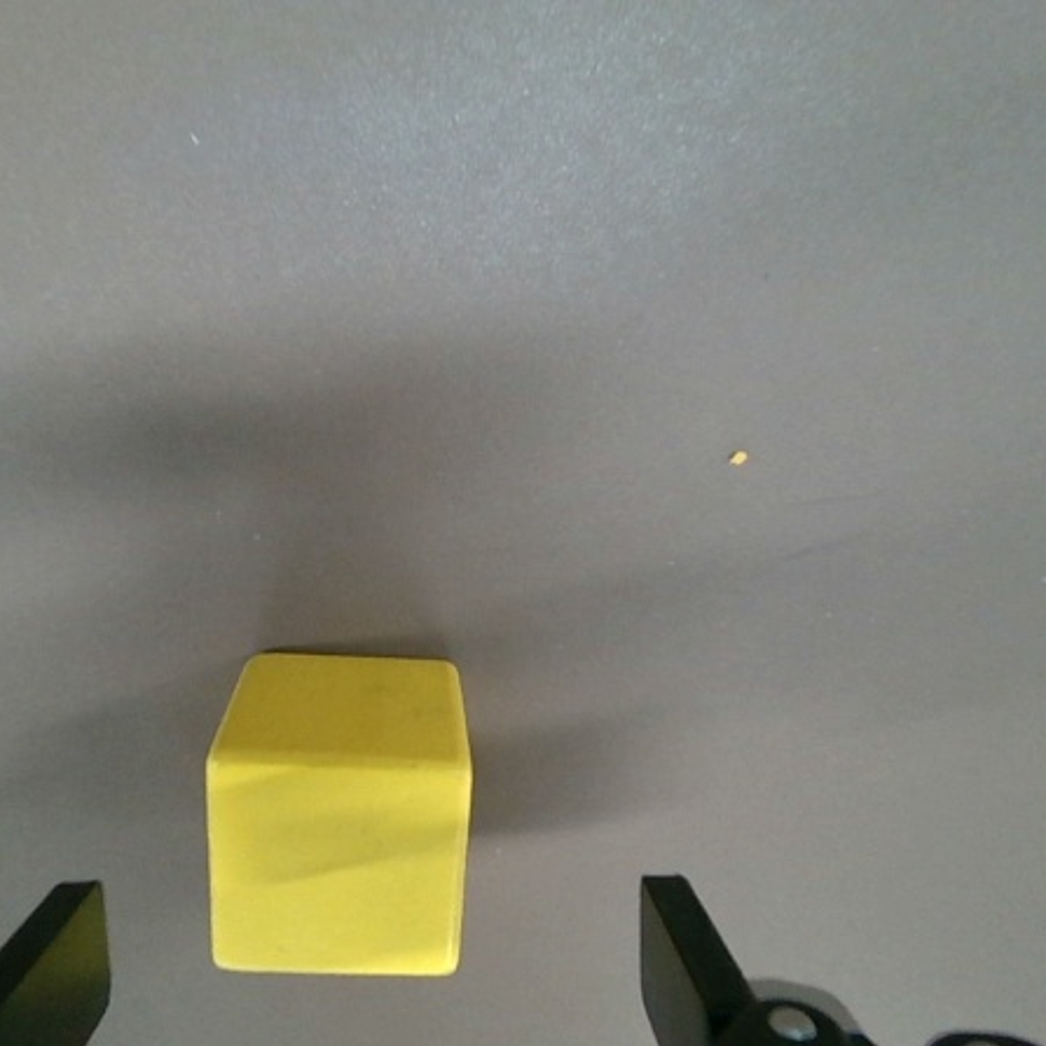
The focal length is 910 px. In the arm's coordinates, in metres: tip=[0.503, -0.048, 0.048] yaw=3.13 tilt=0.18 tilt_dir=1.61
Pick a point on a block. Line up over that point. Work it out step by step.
Block: at (338, 771)
Going straight down, the gripper lands at: (377, 841)
Offset right in the image ≈ -0.007 m
Offset up in the image ≈ 0.017 m
Image right, in the arm's axes = (cos(yaw), sin(yaw)) = (cos(3.13), sin(3.13)) = (-1.000, 0.012)
Image up, in the arm's axes = (-sin(yaw), cos(yaw)) = (-0.012, -1.000)
Move = offset right * image right + offset up * image up = -0.007 * (-1.000, 0.012) + 0.017 * (-0.012, -1.000) = (0.007, -0.017) m
Target = tip + move = (0.503, -0.048) + (0.007, -0.017) = (0.510, -0.065) m
Length of the move = sqrt(0.007^2 + (-0.017)^2) = 0.018 m
Already lined up (within 0.02 m)? 0.018 < 0.02, so yes
